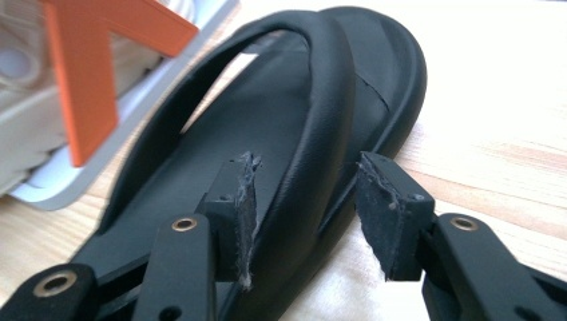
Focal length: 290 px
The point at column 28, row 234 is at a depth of 18 cm.
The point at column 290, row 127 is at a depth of 17 cm.
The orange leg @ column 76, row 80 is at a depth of 16 cm.
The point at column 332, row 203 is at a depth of 12 cm.
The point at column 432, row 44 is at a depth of 21 cm.
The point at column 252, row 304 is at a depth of 9 cm.
